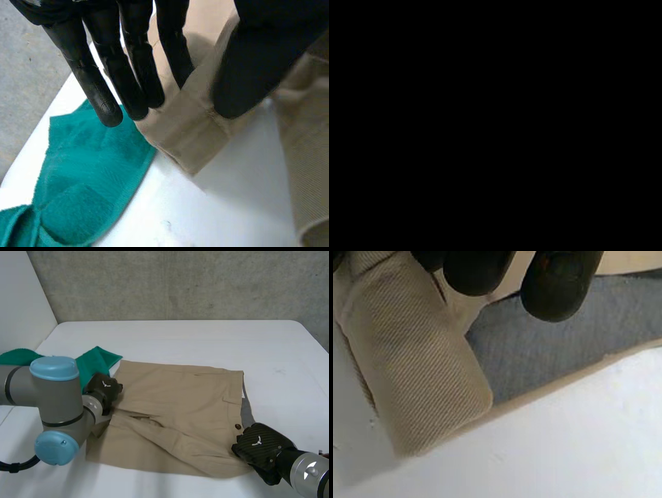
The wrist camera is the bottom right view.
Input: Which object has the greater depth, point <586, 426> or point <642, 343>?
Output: Point <642, 343>
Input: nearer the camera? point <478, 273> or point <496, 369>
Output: Point <478, 273>
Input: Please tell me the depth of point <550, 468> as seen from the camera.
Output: 20.6 centimetres
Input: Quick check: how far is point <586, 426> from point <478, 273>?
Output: 11.8 centimetres
